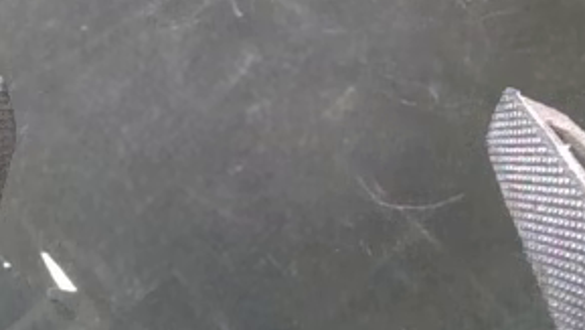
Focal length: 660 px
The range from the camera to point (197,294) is 24.8 centimeters.
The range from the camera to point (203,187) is 26.2 centimeters.
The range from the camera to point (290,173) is 26.0 centimeters.
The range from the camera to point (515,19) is 26.9 centimeters.
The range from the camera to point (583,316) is 10.1 centimeters.
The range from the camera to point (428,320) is 23.7 centimeters.
